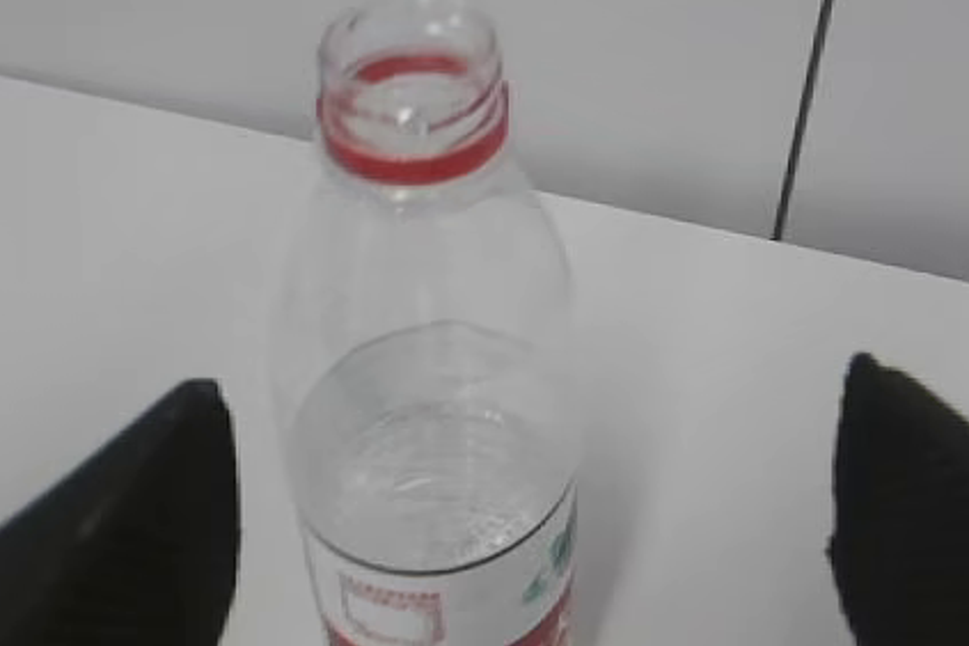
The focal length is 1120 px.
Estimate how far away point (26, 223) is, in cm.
48.0
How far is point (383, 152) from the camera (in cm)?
17.7
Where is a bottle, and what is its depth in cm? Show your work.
Location: (431, 440)
Edge pixels: (277, 403), (567, 386)
Apparent size = √((567 − 277)² + (403 − 386)²) = 290 px
Real size ≈ 5.6 cm
Depth = focal length × real size / apparent size = 1120 × 5.6 / 290 = 21.6 cm
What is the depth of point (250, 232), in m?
0.475
